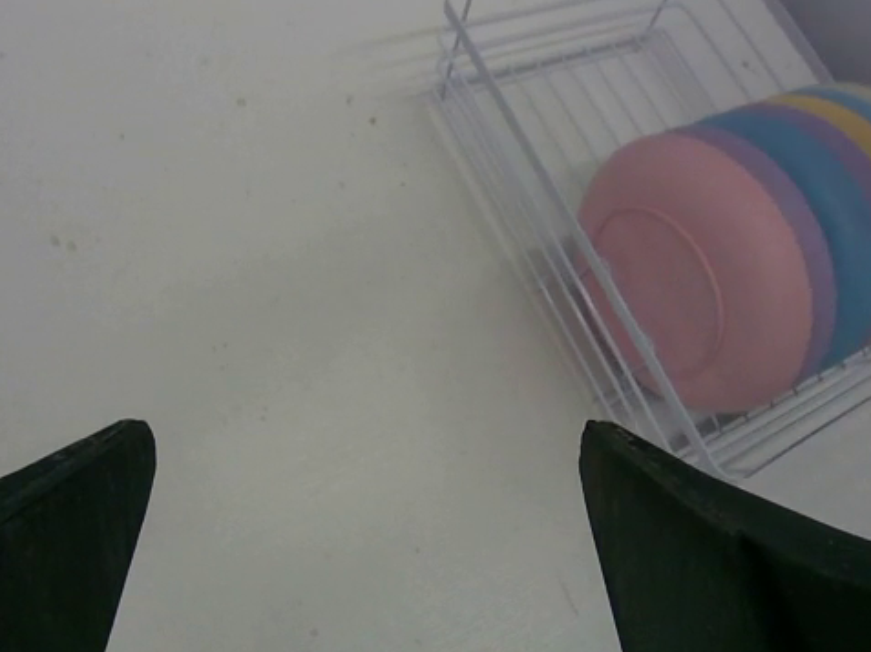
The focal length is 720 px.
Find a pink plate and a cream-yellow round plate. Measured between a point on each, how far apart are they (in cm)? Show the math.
Pink plate: pixel (698, 245), depth ~ 42.2 cm
Cream-yellow round plate: pixel (859, 128), depth ~ 44.0 cm
Offset across the image ~ 13.4 cm
Depth offset = 44.0 - 42.2 = 1.8 cm
Straight-line distance = sqrt(offset across the image**2 + depth offset**2) = sqrt(13.4**2 + 1.8**2) = 13.5 cm
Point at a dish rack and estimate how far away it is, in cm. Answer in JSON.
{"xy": [572, 59], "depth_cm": 67.1}
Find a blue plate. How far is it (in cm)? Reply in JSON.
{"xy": [835, 199], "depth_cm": 41.3}
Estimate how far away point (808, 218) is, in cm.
39.8
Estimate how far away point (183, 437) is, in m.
0.465
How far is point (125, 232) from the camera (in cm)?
50.2
